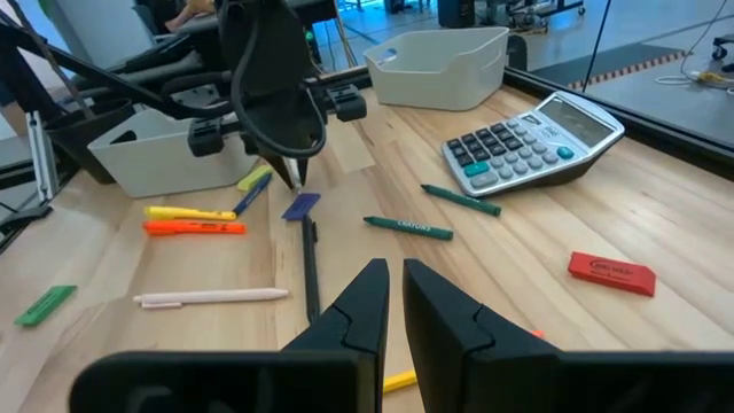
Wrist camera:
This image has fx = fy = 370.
For the fingers to line up with the calculator, the hand should shift 15.5 centimetres to the right.
Seen from the wrist camera, the green crayon located at (401, 225) is offset from the fingertips by 2.2 centimetres to the right.
The range from the camera to the green crayon located at (401, 225) is 33.5 centimetres.
